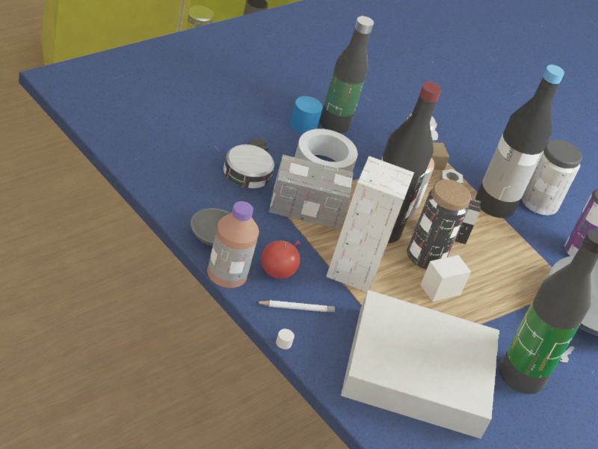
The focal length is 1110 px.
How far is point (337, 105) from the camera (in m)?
2.043
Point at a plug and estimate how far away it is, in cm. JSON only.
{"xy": [259, 144], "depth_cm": 199.6}
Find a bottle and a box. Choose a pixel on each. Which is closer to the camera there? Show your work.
Bottle: at (347, 80), depth ~ 200.4 cm
Box: at (368, 223), depth ~ 169.6 cm
Compare the depths: 169.6 < 200.4
Answer: box
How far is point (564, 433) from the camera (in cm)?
165.8
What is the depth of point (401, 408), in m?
1.606
